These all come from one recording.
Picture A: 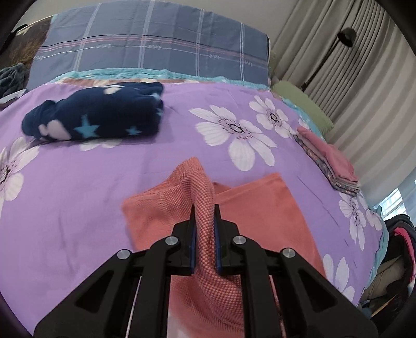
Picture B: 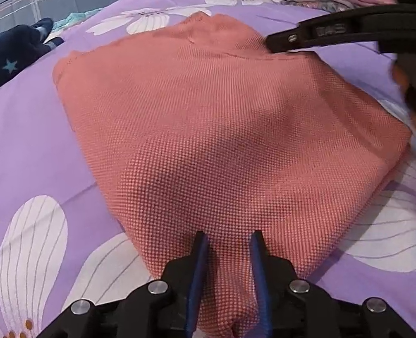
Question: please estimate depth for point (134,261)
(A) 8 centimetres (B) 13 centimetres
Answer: (B)

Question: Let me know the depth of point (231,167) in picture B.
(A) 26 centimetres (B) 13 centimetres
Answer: (B)

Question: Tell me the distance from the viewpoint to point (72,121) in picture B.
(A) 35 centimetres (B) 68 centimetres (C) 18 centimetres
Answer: (C)

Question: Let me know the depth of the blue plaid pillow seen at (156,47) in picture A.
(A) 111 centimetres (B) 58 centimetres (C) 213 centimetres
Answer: (B)

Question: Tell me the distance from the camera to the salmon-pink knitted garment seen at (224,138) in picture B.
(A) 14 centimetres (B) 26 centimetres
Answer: (A)

